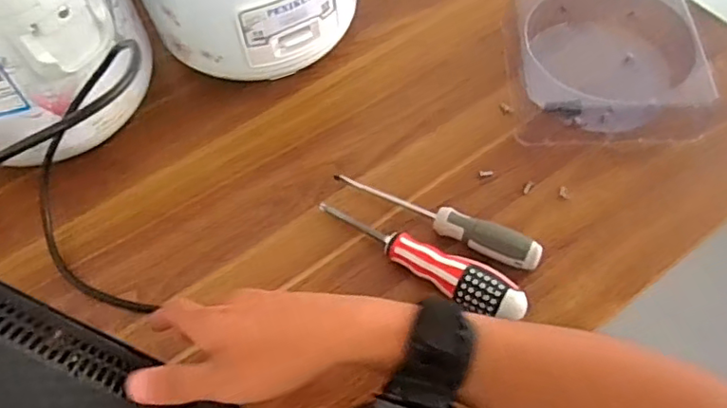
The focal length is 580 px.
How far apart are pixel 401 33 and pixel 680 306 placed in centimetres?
110.8

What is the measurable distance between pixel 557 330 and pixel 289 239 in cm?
24.5

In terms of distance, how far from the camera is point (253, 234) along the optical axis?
506mm

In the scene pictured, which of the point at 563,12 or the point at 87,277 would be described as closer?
the point at 87,277

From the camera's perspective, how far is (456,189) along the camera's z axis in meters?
0.518

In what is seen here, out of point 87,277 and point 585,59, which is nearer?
point 87,277

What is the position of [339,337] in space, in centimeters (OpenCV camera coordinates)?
(-1.3, 7.2, 31.5)

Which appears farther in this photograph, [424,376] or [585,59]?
[585,59]

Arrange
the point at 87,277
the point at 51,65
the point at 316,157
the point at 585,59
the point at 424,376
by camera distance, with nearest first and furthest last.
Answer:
1. the point at 424,376
2. the point at 51,65
3. the point at 87,277
4. the point at 316,157
5. the point at 585,59

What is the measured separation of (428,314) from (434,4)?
44.3cm

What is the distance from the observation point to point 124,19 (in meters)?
0.502

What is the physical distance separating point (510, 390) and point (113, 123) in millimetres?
413

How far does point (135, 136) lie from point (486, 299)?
0.362m

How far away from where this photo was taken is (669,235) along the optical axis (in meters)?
0.492

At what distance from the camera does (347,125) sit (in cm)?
55.9

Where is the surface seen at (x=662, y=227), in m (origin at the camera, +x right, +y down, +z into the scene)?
(0.255, 0.020, 0.496)

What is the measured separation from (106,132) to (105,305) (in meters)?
0.160

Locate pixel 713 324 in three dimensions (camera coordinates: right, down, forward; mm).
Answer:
(803, 278, 1337)

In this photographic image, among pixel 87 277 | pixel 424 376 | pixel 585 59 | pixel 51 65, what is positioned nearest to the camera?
pixel 424 376

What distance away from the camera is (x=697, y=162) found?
1.716ft

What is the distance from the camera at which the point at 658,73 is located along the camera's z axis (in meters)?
0.571

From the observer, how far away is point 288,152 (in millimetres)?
548

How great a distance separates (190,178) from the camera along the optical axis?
537mm
